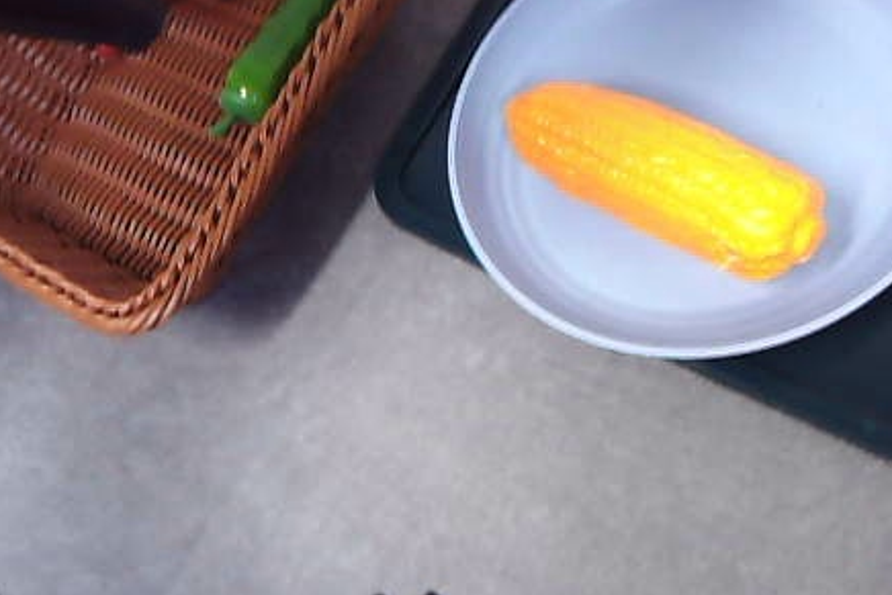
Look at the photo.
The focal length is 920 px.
**Filling the blank in 'the orange-yellow corn is to the ___ of the green pepper located at (258, 74)', which word makes it true, right or left?**
Right

**Scanning the image from right to left, is the orange-yellow corn passed before the green pepper located at (258, 74)?**
Yes

